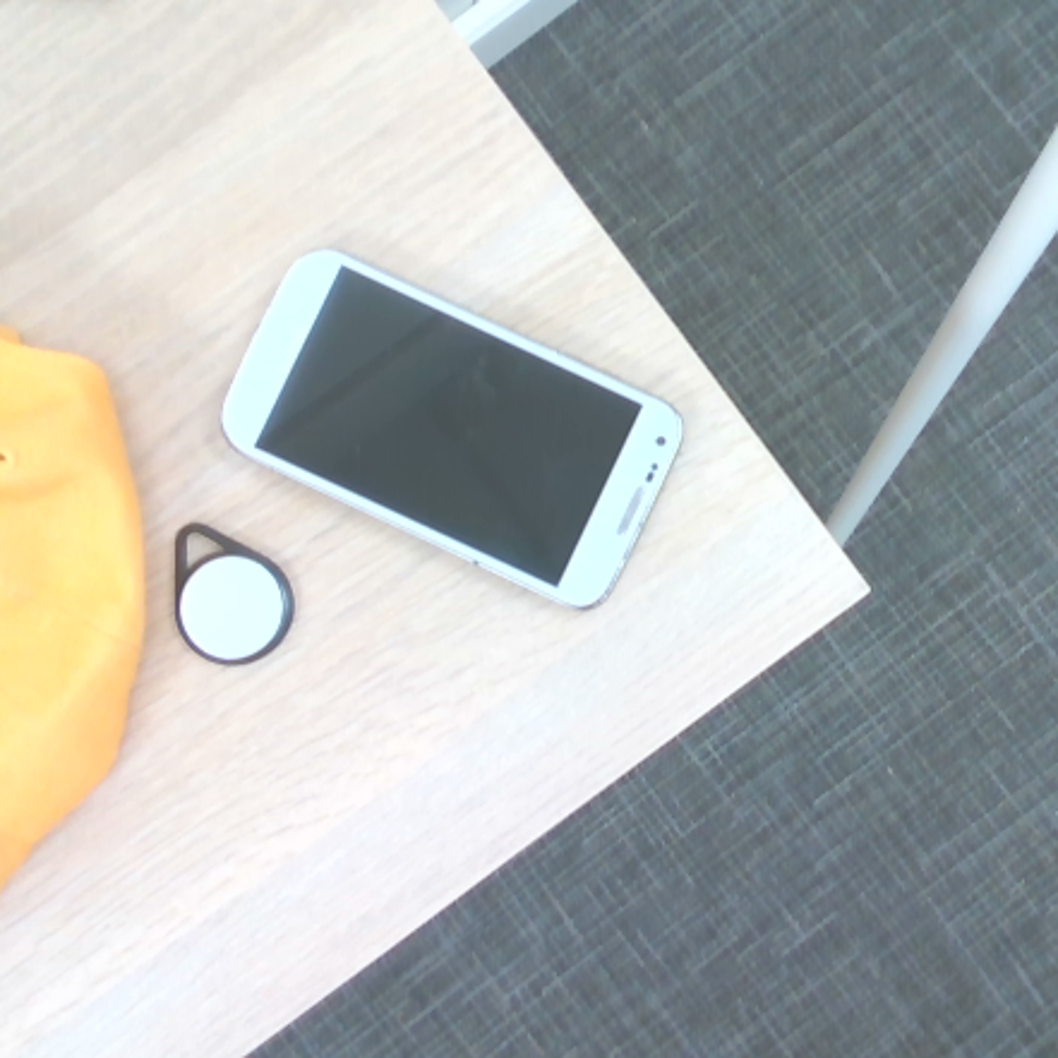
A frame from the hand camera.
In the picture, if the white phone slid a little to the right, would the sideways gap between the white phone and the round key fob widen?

yes

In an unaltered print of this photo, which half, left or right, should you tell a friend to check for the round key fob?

left

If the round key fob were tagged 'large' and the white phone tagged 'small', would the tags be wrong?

yes

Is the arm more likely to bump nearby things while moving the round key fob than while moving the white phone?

no

